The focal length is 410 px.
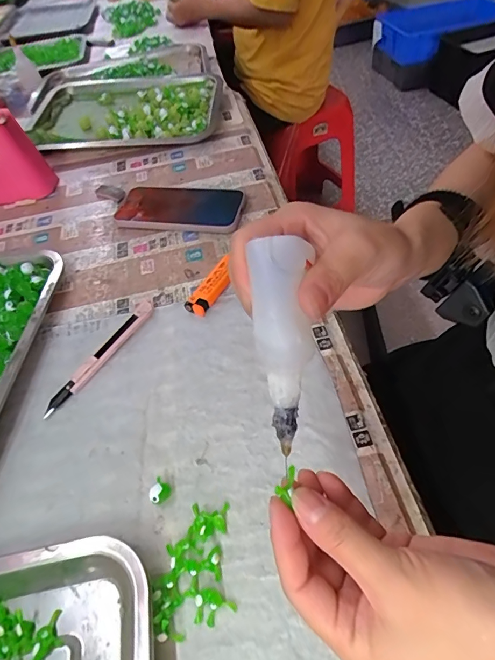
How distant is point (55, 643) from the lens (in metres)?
0.260

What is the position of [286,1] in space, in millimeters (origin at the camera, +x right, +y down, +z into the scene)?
(90, -755, 941)

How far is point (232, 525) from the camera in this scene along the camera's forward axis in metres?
0.291

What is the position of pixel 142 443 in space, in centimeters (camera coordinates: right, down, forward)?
(-8.6, 9.4, 33.7)

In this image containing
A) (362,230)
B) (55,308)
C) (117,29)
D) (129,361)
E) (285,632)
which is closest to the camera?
(362,230)

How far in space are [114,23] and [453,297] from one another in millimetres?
1290

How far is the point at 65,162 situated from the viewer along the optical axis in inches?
25.52

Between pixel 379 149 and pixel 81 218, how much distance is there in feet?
6.557

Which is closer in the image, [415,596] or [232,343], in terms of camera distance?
[415,596]

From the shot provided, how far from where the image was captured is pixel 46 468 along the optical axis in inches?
13.32

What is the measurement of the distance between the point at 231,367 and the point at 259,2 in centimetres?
94.0

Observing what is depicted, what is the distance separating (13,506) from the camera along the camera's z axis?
12.59 inches

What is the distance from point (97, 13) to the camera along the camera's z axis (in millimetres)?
1150

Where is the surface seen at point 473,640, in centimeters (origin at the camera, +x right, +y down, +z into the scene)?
(8.2, 11.3, 14.9)

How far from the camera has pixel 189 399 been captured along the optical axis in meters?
0.360

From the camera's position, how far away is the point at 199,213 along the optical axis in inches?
20.29

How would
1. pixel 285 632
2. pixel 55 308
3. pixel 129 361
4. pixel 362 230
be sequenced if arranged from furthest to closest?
pixel 55 308
pixel 129 361
pixel 285 632
pixel 362 230

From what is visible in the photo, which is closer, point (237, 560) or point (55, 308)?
point (237, 560)

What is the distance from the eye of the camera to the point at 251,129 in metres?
0.667

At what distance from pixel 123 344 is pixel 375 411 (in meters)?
0.244

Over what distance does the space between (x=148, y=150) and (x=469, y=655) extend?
664 mm

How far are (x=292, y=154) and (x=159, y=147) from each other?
2.449 feet

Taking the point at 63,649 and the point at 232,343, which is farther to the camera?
the point at 232,343
